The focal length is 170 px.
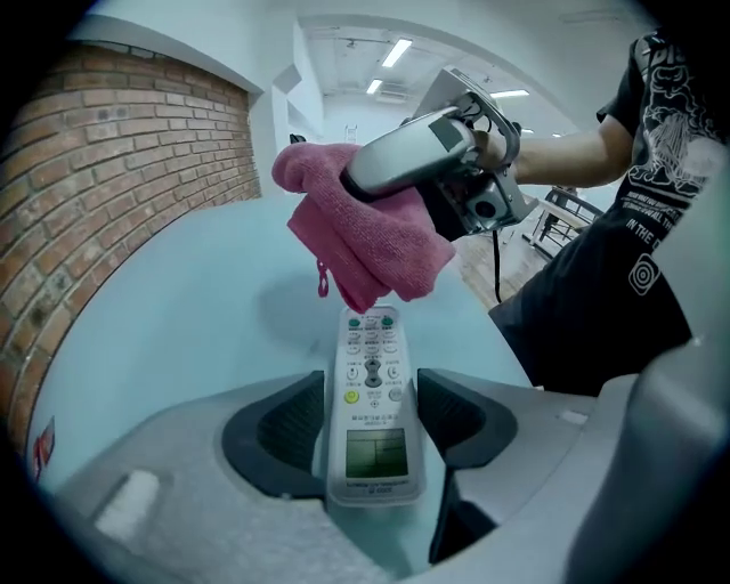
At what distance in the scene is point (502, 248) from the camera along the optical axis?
1.900 m

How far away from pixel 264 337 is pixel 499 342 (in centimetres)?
21.3

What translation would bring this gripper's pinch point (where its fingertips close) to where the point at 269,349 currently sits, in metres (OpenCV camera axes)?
(-0.088, -0.002, 0.015)

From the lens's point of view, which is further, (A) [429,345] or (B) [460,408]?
(A) [429,345]

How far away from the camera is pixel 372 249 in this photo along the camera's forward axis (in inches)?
3.05

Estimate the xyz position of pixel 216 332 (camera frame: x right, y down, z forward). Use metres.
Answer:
(-0.145, 0.044, 0.130)

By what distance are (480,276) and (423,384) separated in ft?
5.529

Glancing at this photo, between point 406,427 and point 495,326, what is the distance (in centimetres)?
13.7

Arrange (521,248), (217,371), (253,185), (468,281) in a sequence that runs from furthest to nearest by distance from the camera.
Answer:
1. (521,248)
2. (468,281)
3. (253,185)
4. (217,371)

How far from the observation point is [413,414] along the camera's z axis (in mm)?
77

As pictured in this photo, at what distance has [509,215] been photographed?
4.36 inches

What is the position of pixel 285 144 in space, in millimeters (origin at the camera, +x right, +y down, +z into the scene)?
(-711, -1234, 1148)

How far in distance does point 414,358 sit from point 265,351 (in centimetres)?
12.0

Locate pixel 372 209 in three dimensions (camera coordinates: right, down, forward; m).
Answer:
(0.002, -0.037, 0.077)

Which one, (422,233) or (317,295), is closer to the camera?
(422,233)

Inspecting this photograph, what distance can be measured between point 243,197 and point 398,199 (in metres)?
1.315

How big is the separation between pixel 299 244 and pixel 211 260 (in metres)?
0.152

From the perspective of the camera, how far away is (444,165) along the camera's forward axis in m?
0.082

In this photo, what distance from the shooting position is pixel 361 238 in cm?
7.7

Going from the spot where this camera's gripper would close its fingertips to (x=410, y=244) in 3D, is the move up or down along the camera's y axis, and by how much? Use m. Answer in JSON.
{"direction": "up", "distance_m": 0.073}

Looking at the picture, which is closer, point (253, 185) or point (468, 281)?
point (253, 185)

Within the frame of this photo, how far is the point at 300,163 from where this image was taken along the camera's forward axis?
0.252 feet

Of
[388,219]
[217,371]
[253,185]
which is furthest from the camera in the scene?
[253,185]

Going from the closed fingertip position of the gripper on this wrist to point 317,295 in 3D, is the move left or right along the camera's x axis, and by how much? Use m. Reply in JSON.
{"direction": "left", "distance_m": 0.060}

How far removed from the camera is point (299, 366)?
117mm

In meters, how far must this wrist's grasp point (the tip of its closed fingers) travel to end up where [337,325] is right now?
0.054

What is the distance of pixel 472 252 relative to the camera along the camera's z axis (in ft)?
5.709
